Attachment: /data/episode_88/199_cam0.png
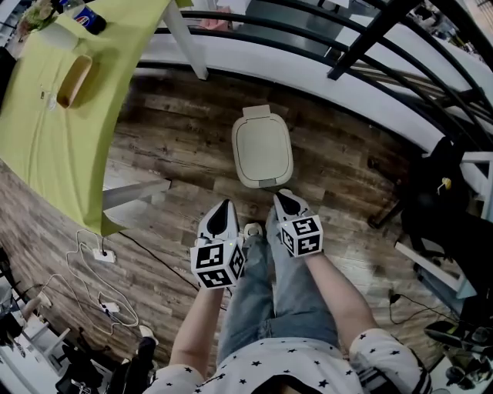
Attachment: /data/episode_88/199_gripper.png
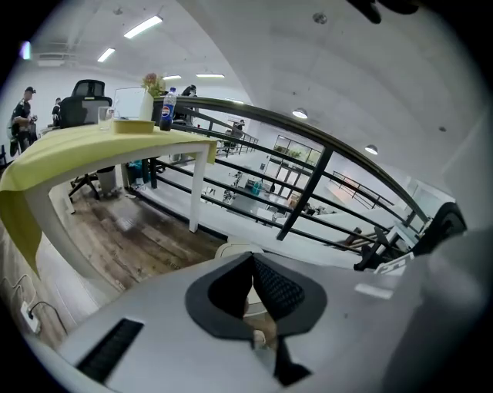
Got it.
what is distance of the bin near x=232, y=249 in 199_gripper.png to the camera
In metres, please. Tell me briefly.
Depth: 0.46 metres.
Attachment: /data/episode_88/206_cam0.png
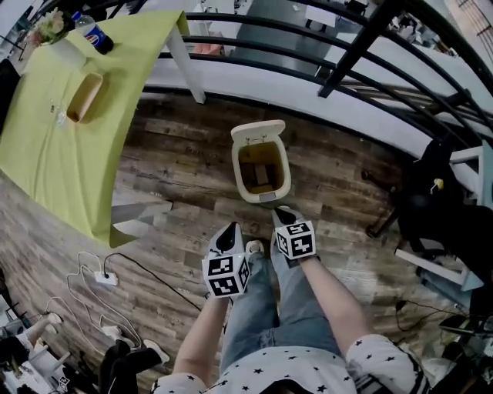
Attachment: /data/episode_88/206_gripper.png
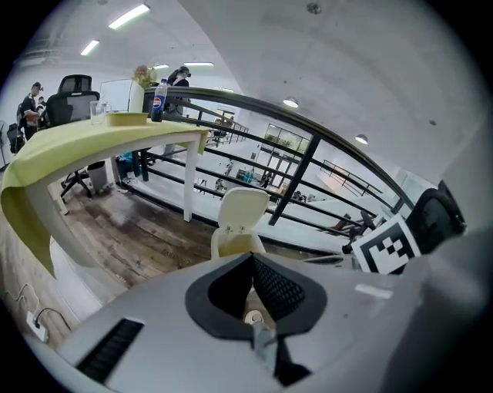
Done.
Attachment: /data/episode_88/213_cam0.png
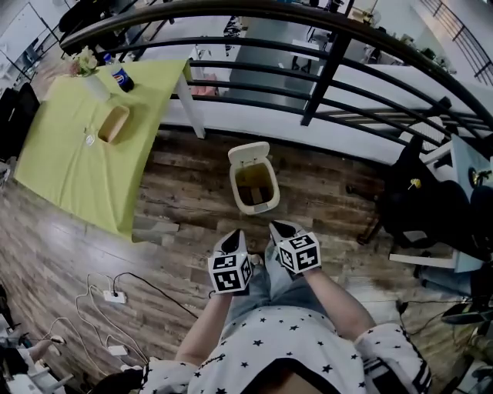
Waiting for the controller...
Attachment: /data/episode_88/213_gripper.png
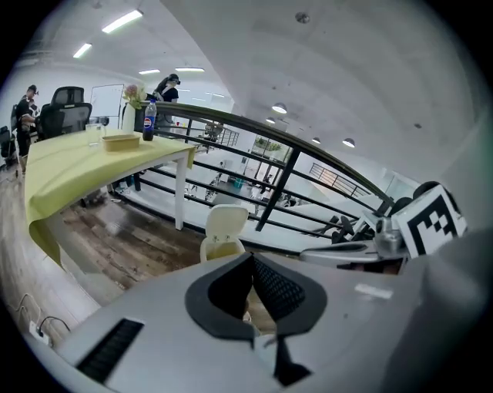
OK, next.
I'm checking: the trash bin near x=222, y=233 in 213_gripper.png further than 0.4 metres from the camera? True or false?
True
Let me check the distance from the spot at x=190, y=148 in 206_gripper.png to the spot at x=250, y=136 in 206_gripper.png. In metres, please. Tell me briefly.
About 0.40 metres.
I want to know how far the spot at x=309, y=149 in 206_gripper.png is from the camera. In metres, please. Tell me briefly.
About 0.71 metres.
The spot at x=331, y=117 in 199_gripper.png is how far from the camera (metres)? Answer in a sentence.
Its depth is about 3.43 metres.
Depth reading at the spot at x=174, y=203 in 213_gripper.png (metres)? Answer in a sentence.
The camera is 1.11 metres from the spot at x=174, y=203 in 213_gripper.png.
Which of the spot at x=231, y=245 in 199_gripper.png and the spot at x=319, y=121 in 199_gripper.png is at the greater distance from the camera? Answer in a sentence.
I think the spot at x=319, y=121 in 199_gripper.png.
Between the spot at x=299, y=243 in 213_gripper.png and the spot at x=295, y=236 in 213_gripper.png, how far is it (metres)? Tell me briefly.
About 0.10 metres, straight-line.
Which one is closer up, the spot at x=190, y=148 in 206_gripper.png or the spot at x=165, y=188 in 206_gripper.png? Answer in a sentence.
That would be the spot at x=190, y=148 in 206_gripper.png.
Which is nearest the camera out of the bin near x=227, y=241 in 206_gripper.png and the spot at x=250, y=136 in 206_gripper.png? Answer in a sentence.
It looks like the bin near x=227, y=241 in 206_gripper.png is nearer.
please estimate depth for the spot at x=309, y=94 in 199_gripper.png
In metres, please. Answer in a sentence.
That's 2.87 metres.
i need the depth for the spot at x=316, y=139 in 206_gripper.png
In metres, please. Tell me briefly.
Looks like 0.67 metres.
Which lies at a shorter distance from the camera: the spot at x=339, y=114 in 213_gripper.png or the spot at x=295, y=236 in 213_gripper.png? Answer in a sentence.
The spot at x=295, y=236 in 213_gripper.png is nearer the lens.
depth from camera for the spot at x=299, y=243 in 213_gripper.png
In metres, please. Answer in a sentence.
The camera is 1.20 metres from the spot at x=299, y=243 in 213_gripper.png.
